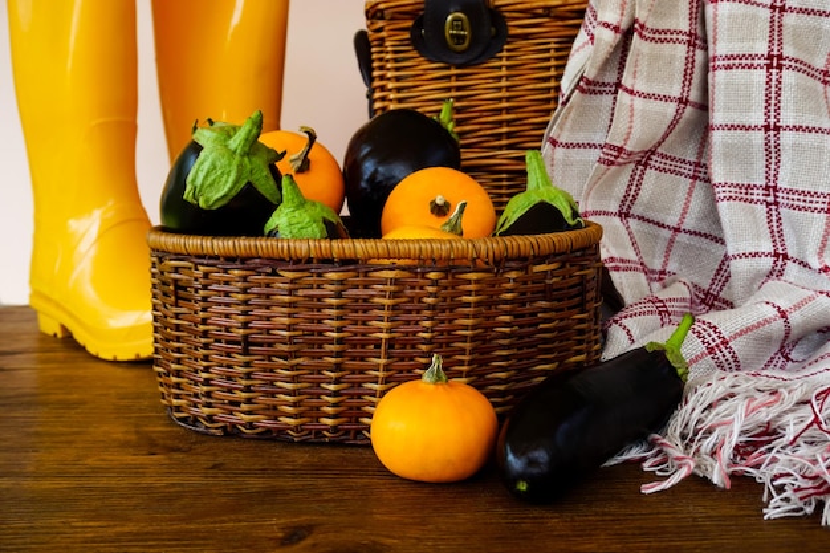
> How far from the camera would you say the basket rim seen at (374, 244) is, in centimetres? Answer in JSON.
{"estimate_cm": 104.2}
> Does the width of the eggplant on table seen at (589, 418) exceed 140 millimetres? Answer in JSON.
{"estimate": false}
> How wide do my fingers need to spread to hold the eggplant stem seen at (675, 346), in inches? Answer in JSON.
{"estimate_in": 1.1}
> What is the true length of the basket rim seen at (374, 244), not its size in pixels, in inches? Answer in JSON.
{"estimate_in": 13.4}
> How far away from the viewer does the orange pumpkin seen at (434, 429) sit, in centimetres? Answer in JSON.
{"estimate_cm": 99.8}
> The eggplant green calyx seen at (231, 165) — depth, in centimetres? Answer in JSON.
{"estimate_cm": 108.6}
